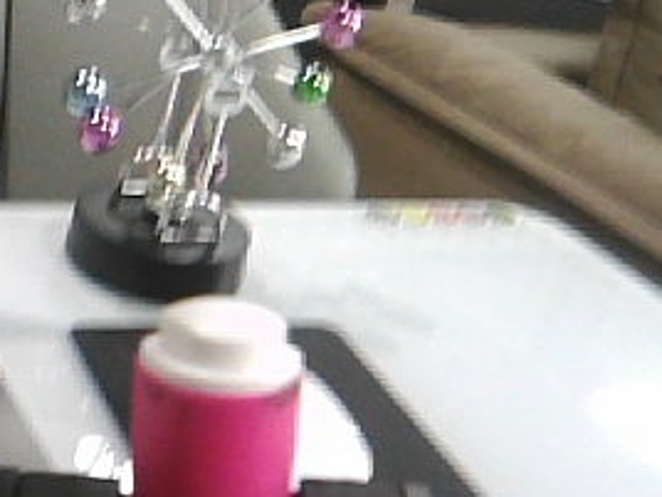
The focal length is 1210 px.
From the lens, the spot at pixel column 618, row 166 is about 1.40 meters away.
In the depth comparison of the spot at pixel column 628, row 258 and the spot at pixel column 349, row 386, the closer one is the spot at pixel column 349, row 386.
Of the two, the spot at pixel column 552, row 297 and the spot at pixel column 176, row 194, the farther is the spot at pixel column 552, row 297.
The distance between the lens and the spot at pixel column 532, row 349 is 0.75 meters.
The depth of the spot at pixel column 603, row 475 is 0.64 meters.
